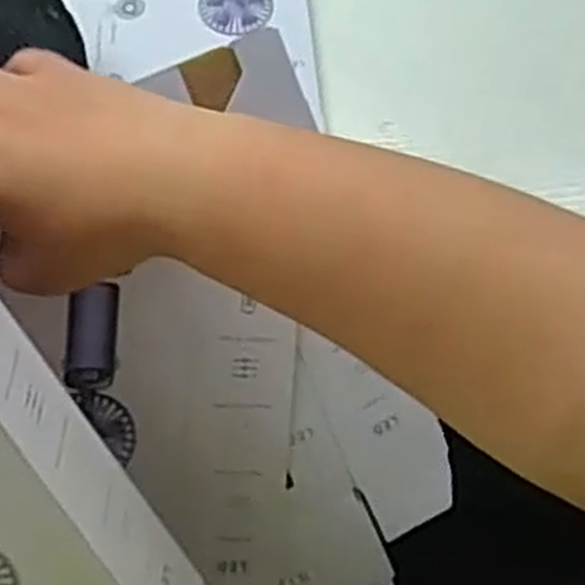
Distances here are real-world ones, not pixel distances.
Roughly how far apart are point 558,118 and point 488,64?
0.06m

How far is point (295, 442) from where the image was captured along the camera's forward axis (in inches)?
19.29

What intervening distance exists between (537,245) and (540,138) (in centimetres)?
23.8

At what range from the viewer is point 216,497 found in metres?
0.49

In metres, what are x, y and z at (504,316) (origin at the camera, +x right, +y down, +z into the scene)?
(0.073, 0.008, 0.328)

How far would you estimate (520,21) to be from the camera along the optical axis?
581 millimetres

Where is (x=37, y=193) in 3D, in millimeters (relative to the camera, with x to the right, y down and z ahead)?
(-97, -39, 375)

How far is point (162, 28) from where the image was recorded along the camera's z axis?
57.6cm

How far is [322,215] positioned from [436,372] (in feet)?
0.23

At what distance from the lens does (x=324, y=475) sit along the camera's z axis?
0.50 meters

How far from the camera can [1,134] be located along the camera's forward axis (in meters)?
0.39

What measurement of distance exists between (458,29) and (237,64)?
19.4 cm

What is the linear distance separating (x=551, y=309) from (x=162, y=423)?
0.730 feet

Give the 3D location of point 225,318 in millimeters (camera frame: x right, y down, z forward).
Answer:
(-31, 11, 470)

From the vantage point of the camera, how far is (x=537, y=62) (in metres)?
0.57

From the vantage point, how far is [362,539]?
1.649 feet

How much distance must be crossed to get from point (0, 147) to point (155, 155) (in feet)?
0.22

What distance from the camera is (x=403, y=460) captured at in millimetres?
499
